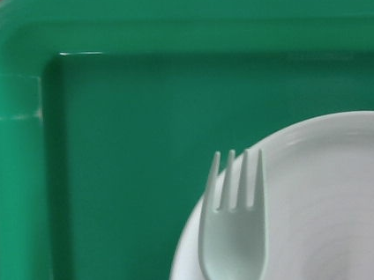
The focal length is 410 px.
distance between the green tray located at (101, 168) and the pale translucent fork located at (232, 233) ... 8.8 centimeters.
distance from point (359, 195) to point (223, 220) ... 8.9 centimeters.
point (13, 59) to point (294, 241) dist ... 16.2 centimeters.
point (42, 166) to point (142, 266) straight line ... 7.2 centimeters.
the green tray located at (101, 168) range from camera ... 21.0 centimeters.
